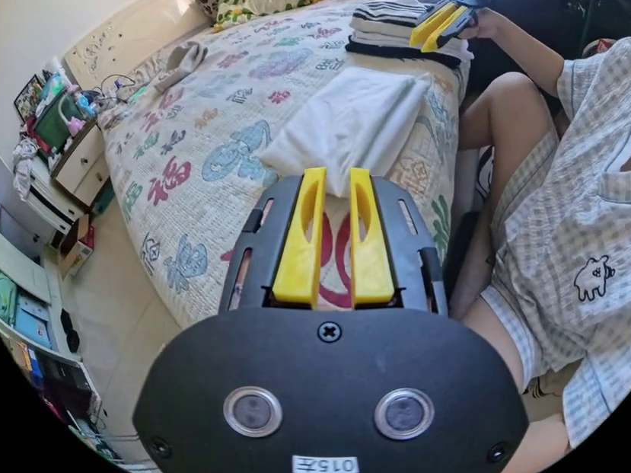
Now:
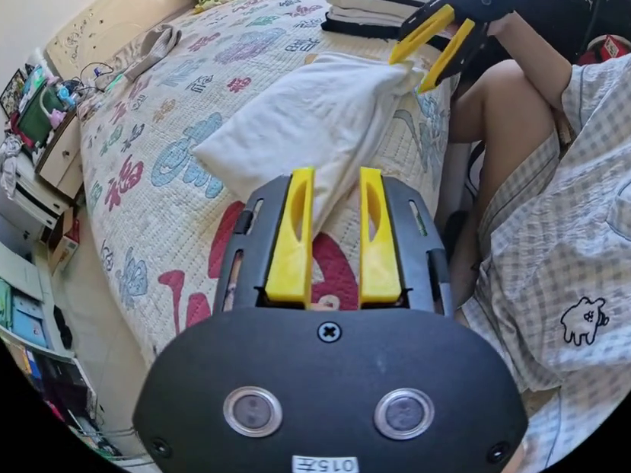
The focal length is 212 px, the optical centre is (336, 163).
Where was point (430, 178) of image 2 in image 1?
[446, 171]
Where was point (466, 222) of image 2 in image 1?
[479, 220]
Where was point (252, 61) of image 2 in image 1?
[287, 77]
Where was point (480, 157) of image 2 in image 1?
[489, 161]
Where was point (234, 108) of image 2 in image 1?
[278, 116]
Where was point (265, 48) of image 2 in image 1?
[297, 66]
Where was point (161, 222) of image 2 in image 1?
[220, 210]
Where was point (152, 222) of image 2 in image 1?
[209, 211]
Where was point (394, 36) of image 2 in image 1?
[409, 56]
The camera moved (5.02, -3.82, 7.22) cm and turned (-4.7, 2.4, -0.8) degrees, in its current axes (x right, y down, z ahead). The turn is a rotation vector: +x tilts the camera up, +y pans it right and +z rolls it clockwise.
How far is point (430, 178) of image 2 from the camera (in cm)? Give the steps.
In image 1: (446, 171)
Lens distortion: too large to triangulate
Depth: about 31.6 cm
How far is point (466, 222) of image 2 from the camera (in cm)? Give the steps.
In image 1: (479, 220)
Lens distortion: too large to triangulate
Depth: about 59.3 cm
